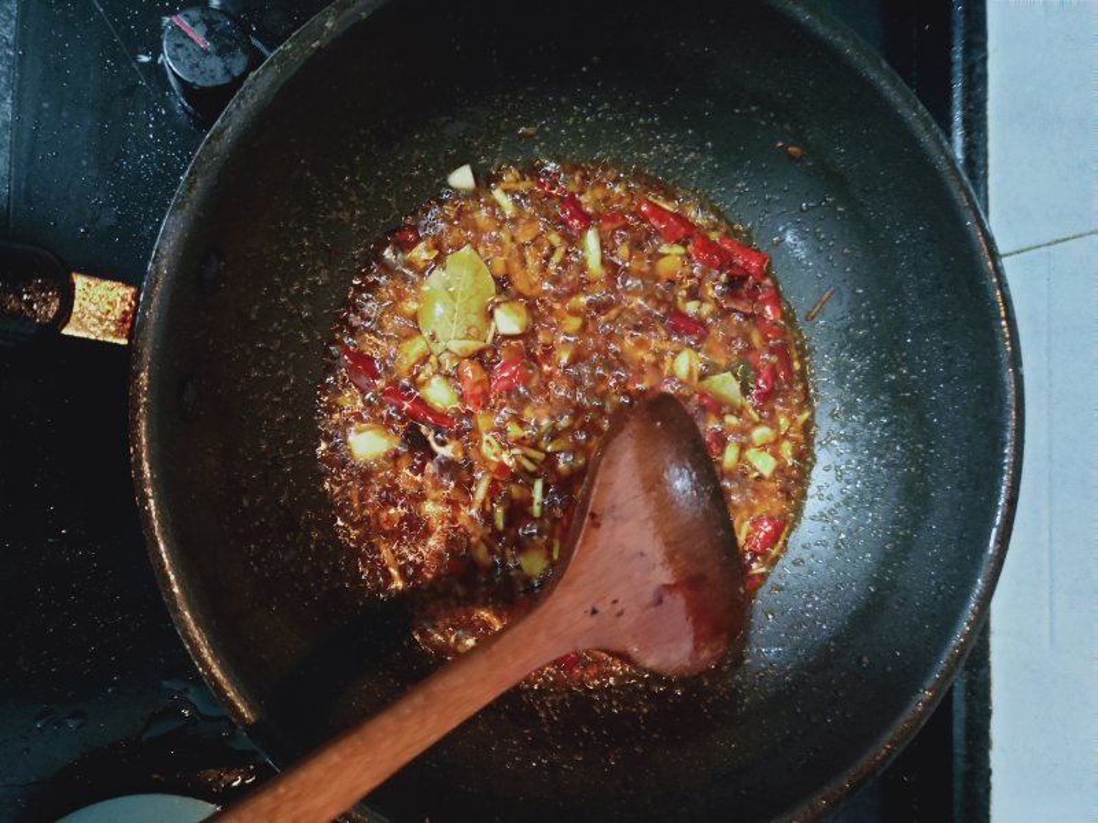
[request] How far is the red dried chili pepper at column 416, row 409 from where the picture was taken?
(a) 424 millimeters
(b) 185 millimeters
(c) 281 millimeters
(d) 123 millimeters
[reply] a
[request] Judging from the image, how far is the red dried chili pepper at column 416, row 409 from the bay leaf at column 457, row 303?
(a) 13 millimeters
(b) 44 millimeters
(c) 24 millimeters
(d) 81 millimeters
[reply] b
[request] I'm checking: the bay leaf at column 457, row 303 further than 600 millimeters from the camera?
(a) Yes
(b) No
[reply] b
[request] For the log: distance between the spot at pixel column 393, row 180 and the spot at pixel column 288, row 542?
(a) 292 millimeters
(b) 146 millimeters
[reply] b
